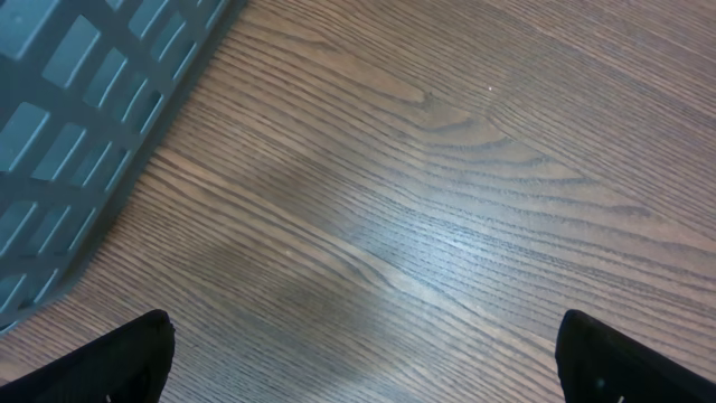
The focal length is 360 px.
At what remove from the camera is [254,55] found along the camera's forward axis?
10.28 inches

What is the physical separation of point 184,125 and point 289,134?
73 mm

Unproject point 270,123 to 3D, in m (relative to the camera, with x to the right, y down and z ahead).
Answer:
(-0.062, -0.056, 0.256)

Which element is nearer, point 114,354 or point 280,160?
point 114,354

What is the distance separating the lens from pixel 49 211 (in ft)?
0.525

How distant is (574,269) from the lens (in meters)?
0.257

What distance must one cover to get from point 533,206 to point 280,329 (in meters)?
0.196

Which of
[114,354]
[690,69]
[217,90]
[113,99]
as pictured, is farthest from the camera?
[690,69]

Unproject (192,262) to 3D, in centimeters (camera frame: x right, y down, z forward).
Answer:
(-11.0, 4.0, 24.1)

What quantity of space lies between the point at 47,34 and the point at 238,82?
0.472 feet

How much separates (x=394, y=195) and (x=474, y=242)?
0.065 metres

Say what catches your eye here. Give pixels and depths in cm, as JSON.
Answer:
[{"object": "basket", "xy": [77, 101], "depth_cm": 14.4}]

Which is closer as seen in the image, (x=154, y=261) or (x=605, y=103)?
(x=154, y=261)

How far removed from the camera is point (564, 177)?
0.265m

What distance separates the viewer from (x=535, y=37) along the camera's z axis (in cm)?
27.8

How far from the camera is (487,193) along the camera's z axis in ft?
0.852

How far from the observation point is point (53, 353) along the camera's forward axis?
8.96 inches

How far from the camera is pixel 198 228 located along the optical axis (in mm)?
244
